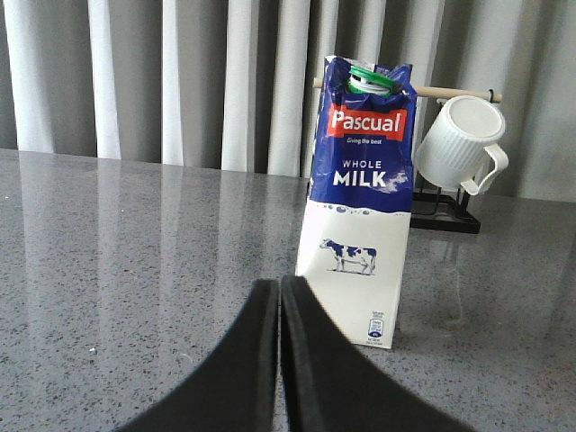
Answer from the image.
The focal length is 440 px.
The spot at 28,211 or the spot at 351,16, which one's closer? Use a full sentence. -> Comparing the spot at 351,16 with the spot at 28,211, the nearer to the camera is the spot at 28,211.
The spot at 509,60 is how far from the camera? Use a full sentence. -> The spot at 509,60 has a depth from the camera of 693 mm.
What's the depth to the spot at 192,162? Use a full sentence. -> In camera coordinates, the spot at 192,162 has a depth of 781 mm.
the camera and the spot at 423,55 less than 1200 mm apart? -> Yep.
